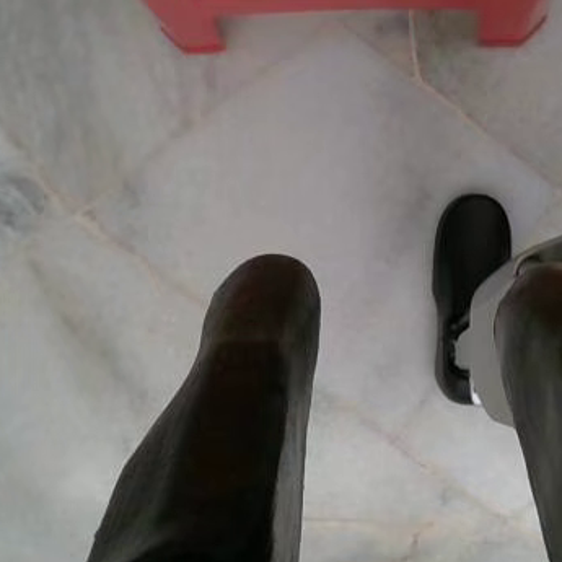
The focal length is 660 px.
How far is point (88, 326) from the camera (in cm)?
67.3
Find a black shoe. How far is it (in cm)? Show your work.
Pixel: (474, 238)
Endpoints: (460, 403), (477, 197)
Apparent size = sqrt((477 - 460)^2 + (403 - 197)^2) = 207 px
Actual size: about 19.9 cm
Distance = focal length * actual size / apparent size = 660 * 19.9 / 207 = 63.4 cm
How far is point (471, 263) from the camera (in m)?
0.616
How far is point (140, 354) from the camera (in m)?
0.674
